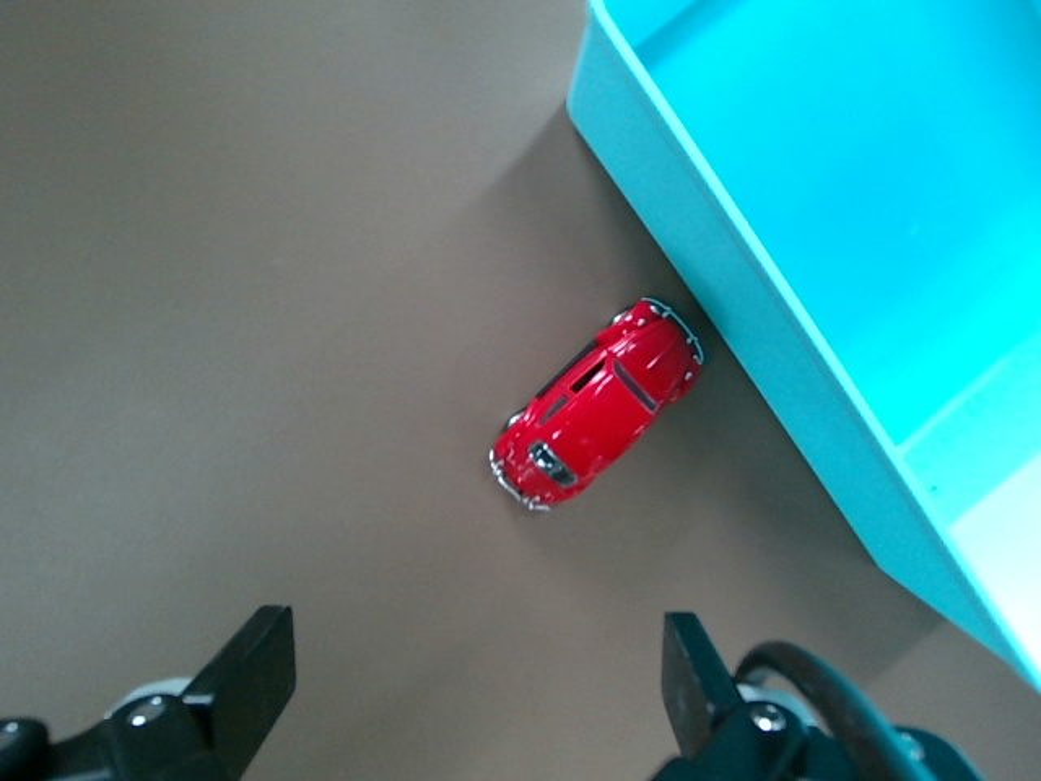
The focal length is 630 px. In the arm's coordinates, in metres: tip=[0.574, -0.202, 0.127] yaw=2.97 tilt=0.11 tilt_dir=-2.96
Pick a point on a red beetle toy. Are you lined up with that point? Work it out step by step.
Red beetle toy: at (644, 358)
Where the gripper would land: (468, 501)
Error right in the image ~ 0.076 m
Error up in the image ~ 0.065 m
Image right, in the arm's axes = (cos(yaw), sin(yaw)) = (cos(2.97), sin(2.97)) = (-0.985, 0.171)
Image up, in the arm's axes = (-sin(yaw), cos(yaw)) = (-0.171, -0.985)
Move = error right * image right + error up * image up = 0.076 * (-0.985, 0.171) + 0.065 * (-0.171, -0.985) = (-0.086, -0.051) m
New position = tip + move = (0.574, -0.202) + (-0.086, -0.051) = (0.488, -0.253) m
Length of the move = sqrt((-0.086)**2 + (-0.051)**2) = 0.100 m
Lined up (within 0.02 m)? 0.100 >= 0.02, so no
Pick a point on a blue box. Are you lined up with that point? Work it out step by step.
Blue box: at (830, 161)
Where the gripper would land: (468, 501)
Error right in the image ~ 0.178 m
Error up in the image ~ 0.158 m
Image right, in the arm's axes = (cos(yaw), sin(yaw)) = (cos(2.97), sin(2.97)) = (-0.985, 0.171)
Image up, in the arm's axes = (-sin(yaw), cos(yaw)) = (-0.171, -0.985)
Move = error right * image right + error up * image up = 0.178 * (-0.985, 0.171) + 0.158 * (-0.171, -0.985) = (-0.202, -0.125) m
New position = tip + move = (0.574, -0.202) + (-0.202, -0.125) = (0.372, -0.327) m
Length of the move = sqrt((-0.202)**2 + (-0.125)**2) = 0.238 m
Lined up (within 0.02 m)? 0.238 >= 0.02, so no
